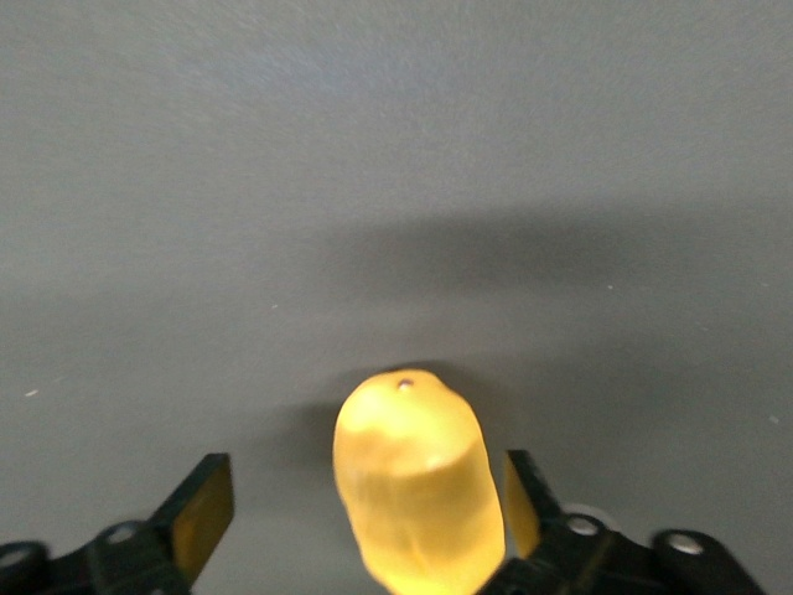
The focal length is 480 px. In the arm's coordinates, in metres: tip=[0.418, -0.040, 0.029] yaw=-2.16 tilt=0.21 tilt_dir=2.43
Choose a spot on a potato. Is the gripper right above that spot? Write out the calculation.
Potato: at (414, 479)
Going straight down, the gripper lands at: (370, 484)
Gap right in the picture ≈ 0.015 m
Gap up in the picture ≈ 0.008 m
Picture right, in the arm's axes = (cos(yaw), sin(yaw)) = (cos(-2.16), sin(-2.16)) = (-0.556, -0.831)
Picture up, in the arm's axes = (-sin(yaw), cos(yaw)) = (0.831, -0.556)
Move = gap right * picture right + gap up * picture up = 0.015 * (-0.556, -0.831) + 0.008 * (0.831, -0.556) = (-0.002, -0.017) m
Target = tip + move = (0.418, -0.040) + (-0.002, -0.017) = (0.416, -0.057) m
Distance to move = sqrt((-0.002)^2 + (-0.017)^2) = 0.017 m
Lined up (within 0.02 m)? 0.017 < 0.02, so yes
